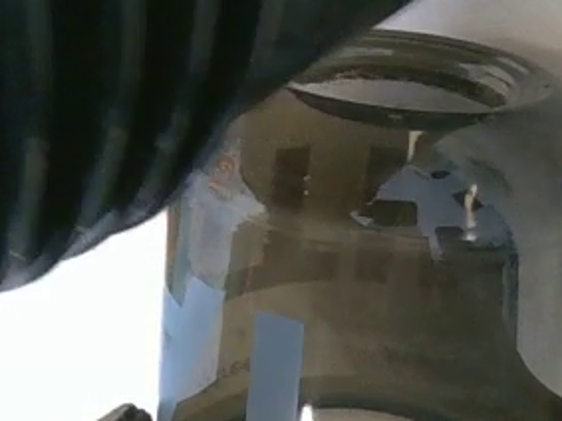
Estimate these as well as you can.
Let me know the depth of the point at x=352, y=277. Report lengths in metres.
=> 0.115 metres, roughly.
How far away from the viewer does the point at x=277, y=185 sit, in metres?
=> It's roughly 0.114 metres from the lens.
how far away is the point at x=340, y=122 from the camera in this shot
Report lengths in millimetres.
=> 113 millimetres or so.
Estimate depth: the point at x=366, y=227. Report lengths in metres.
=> 0.114 metres from the camera.
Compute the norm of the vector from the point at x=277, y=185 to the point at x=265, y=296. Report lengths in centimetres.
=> approx 1.5 centimetres
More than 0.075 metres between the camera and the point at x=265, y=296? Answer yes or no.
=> yes
